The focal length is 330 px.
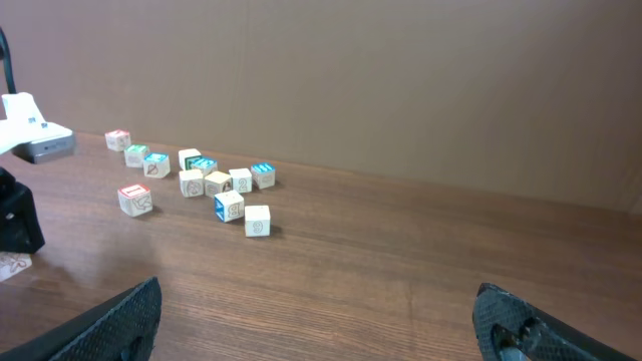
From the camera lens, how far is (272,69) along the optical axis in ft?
1.894

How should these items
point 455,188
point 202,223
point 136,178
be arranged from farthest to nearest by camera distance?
point 455,188 → point 136,178 → point 202,223

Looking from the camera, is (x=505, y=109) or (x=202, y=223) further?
(x=505, y=109)

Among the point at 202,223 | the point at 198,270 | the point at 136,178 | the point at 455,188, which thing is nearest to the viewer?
the point at 198,270

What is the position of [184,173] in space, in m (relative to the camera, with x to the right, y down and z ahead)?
(-0.202, -0.009, 0.490)

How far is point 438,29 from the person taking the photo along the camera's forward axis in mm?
517

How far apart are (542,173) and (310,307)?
0.518m

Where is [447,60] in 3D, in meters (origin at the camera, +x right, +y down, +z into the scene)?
(0.215, -0.197, 0.534)

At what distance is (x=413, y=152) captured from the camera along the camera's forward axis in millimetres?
609

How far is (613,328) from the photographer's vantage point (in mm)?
339

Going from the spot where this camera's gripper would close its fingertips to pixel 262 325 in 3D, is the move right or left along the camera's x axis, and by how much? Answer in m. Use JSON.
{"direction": "left", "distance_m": 0.051}

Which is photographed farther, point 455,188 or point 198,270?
point 455,188

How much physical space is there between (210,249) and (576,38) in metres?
0.618

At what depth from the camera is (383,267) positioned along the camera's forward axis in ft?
1.274

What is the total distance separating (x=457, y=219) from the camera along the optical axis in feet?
1.676

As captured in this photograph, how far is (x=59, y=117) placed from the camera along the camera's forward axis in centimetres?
67.3

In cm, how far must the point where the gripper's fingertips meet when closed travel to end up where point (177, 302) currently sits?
26.9

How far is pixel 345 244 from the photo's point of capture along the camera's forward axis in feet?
1.383

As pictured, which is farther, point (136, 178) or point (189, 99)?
point (189, 99)

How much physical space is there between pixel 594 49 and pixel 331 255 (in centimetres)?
51.8

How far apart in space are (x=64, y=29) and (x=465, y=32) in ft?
2.314

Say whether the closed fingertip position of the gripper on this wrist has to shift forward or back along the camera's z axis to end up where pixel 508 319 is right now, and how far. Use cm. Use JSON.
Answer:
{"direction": "back", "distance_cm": 1.7}

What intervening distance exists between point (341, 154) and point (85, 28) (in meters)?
0.522

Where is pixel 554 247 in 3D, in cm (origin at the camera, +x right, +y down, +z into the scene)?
(34.2, 9.7, 46.6)

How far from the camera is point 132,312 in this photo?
80 mm

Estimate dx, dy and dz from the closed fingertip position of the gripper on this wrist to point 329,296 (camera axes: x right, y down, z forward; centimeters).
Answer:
(1.2, 8.6, 24.4)

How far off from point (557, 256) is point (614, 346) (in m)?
0.146
